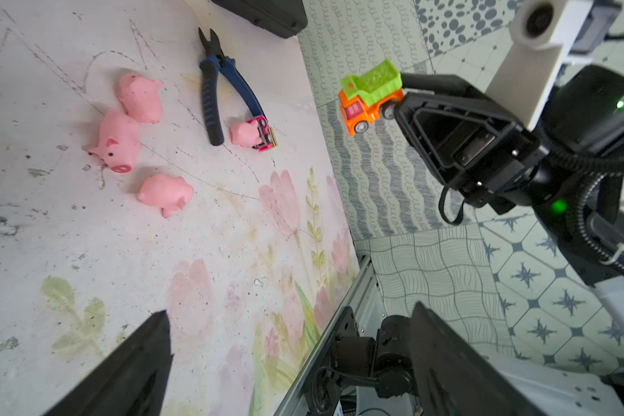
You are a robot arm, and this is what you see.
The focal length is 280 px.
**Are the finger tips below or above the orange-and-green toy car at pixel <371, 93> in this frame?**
below

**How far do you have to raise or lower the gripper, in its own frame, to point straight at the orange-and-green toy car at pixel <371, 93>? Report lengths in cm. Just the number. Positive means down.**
-4.4

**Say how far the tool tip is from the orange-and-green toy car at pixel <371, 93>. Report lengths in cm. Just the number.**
15.1

